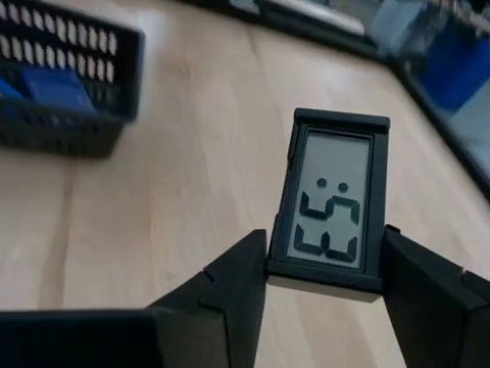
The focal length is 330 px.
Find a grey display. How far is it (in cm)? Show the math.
Pixel: (326, 233)
Edge pixels: (297, 194), (365, 204)
Span in pixels = √((365 - 297)² + (204 - 194)²) = 69 px
Real span ≈ 2.0 cm
Distance from the camera = focal length × real span / span in pixels = 330 × 2.0 / 69 = 9.6 cm
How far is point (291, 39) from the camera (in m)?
0.497
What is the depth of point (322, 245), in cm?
9.2
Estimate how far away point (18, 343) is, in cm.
3.5
